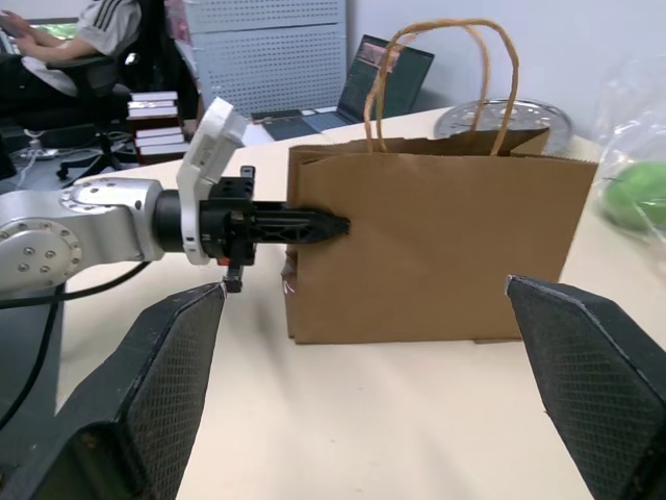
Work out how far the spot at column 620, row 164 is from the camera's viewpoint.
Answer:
0.484 m
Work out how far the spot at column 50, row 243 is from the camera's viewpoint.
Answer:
0.261 m
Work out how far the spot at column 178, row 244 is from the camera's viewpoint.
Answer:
0.296 m
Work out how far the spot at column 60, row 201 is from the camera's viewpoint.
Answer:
0.274 m
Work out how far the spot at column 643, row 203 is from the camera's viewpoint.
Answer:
0.431 m
